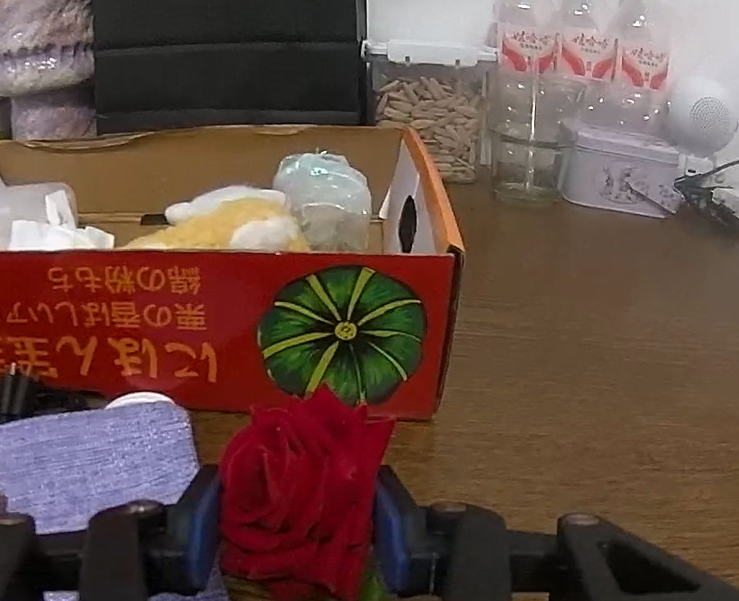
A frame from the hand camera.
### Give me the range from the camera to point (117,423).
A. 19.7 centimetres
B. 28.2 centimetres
A.

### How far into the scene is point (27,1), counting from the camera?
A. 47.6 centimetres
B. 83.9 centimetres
A.

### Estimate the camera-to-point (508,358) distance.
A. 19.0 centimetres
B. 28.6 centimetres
B.

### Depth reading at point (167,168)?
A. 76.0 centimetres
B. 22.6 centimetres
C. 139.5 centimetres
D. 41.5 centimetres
D.

